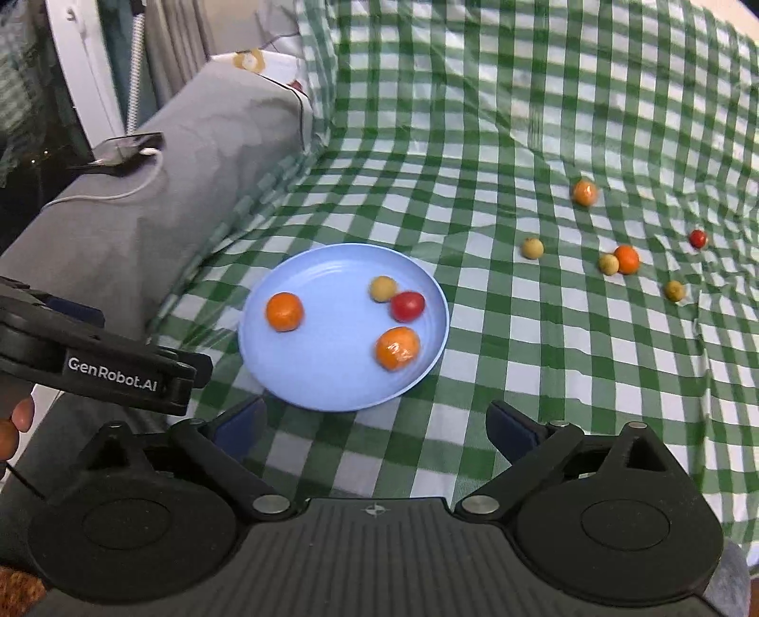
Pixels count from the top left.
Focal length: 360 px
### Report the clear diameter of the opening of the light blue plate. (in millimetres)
189

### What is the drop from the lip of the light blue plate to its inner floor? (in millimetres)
20

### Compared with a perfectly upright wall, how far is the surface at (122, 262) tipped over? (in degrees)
17

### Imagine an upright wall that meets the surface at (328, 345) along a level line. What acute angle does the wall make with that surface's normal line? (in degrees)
1

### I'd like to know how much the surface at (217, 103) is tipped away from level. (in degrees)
25

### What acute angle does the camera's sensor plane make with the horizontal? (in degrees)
39

